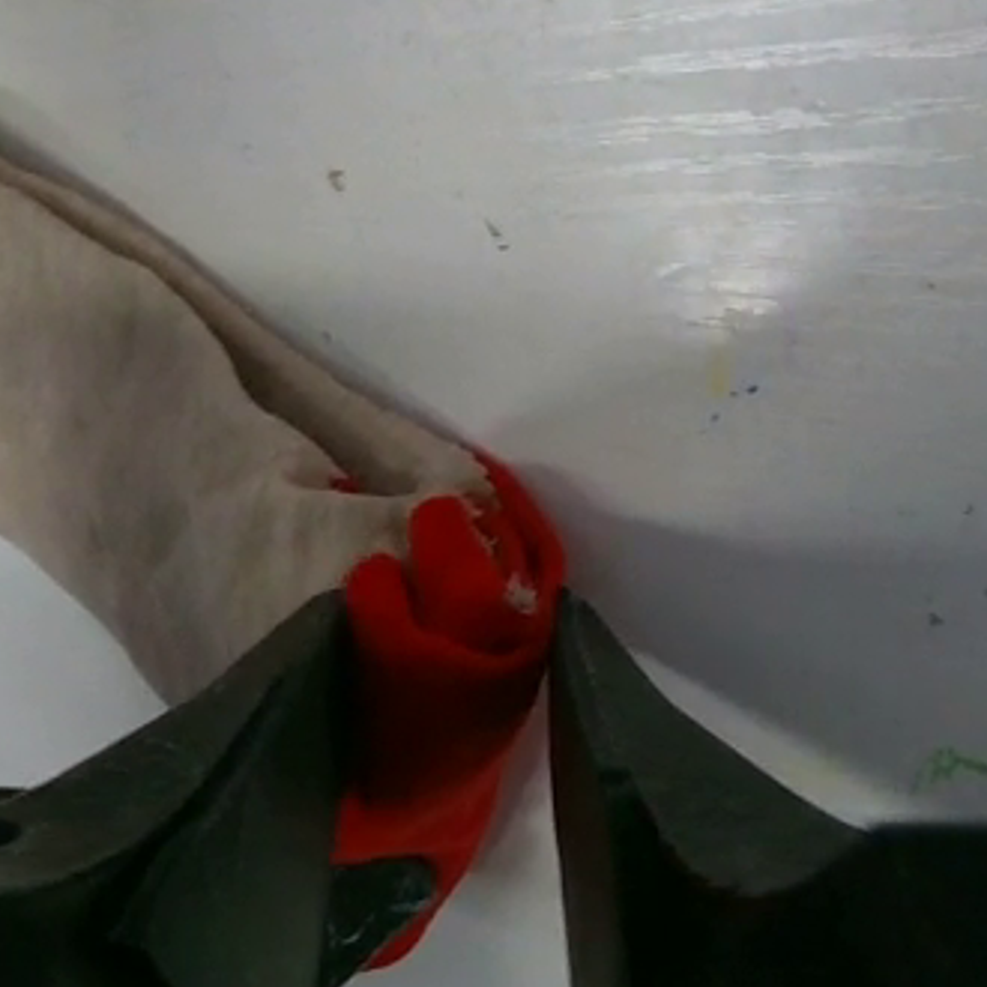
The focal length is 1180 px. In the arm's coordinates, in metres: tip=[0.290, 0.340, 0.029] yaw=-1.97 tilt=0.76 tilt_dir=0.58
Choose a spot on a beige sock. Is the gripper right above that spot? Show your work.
Beige sock: pixel (112, 411)
Where the gripper would land: (448, 627)
Gap right in the picture ≈ -0.071 m
Gap up in the picture ≈ 0.010 m
Picture right, in the arm's axes = (cos(yaw), sin(yaw)) = (cos(-1.97), sin(-1.97)) = (-0.389, -0.921)
Picture up, in the arm's axes = (-sin(yaw), cos(yaw)) = (0.921, -0.389)
Move = gap right · picture right + gap up · picture up = -0.071 · (-0.389, -0.921) + 0.010 · (0.921, -0.389) = (0.037, 0.062) m
New position = tip + move = (0.290, 0.340) + (0.037, 0.062) = (0.327, 0.402) m
Distance to move = √(0.037² + 0.062²) = 0.072 m
Lined up (within 0.02 m)? 0.072 ≥ 0.02, so no
